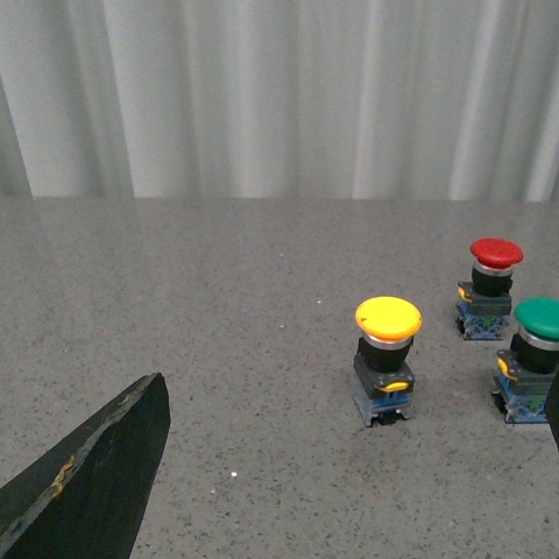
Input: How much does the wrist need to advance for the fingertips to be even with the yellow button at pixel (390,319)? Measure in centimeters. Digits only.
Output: 14.3
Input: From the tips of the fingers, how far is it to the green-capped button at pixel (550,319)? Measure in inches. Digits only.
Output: 8.2
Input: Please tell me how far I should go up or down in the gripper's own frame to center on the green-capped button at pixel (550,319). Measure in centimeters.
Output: 8.0 down
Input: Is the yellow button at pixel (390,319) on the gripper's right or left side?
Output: right
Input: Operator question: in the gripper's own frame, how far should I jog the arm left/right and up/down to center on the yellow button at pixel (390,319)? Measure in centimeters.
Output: 3.8 right; 8.0 down
